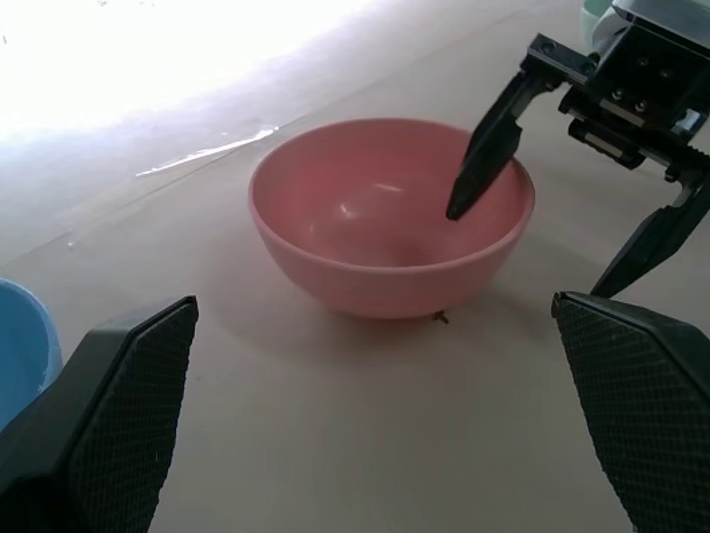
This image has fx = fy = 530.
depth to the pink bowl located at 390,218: 0.296 metres
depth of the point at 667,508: 0.072 metres
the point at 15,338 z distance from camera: 0.208 metres
